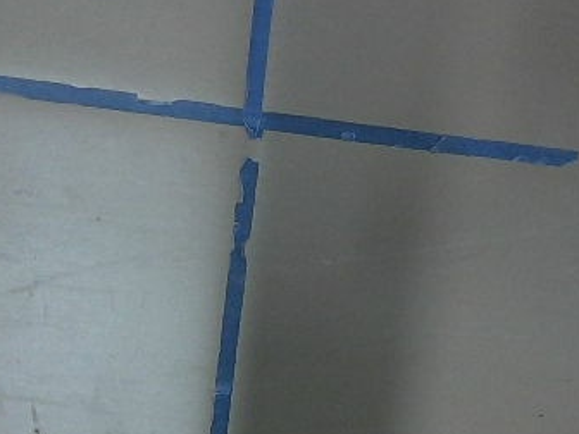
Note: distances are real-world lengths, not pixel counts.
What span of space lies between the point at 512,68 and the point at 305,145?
0.393 ft

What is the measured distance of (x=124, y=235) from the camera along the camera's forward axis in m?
0.44

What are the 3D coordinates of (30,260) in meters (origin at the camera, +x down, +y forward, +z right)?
(0.024, 0.442, -0.140)

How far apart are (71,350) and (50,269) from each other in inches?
1.85

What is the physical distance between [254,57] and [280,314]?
14.0cm

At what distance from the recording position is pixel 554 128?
445 millimetres

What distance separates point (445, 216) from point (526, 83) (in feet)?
0.28

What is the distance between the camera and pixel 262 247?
447 mm

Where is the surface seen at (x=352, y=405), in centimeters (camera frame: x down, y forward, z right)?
(11.0, 46.3, 3.7)

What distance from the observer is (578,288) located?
45.9 cm

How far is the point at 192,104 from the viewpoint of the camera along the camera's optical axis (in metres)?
0.43

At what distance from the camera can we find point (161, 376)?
455 millimetres

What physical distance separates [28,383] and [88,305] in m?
0.06

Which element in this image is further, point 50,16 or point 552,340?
point 552,340

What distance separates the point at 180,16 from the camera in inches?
16.82

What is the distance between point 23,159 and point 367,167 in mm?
183

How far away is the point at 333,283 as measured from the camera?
1.483 feet

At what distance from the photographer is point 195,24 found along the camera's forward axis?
42.8 cm

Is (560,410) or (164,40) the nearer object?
(164,40)

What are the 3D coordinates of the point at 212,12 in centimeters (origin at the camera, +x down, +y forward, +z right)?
(-10.5, 42.8, -3.9)
